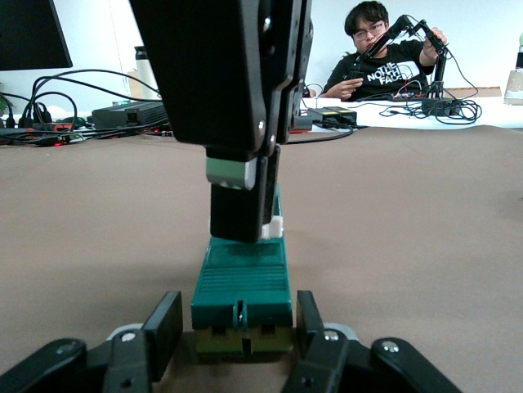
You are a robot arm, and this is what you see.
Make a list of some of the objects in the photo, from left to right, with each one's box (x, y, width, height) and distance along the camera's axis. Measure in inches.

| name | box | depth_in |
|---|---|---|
| black monitor | [0, 0, 73, 70] | 27.5 |
| white bottle | [135, 46, 25, 53] | 37.7 |

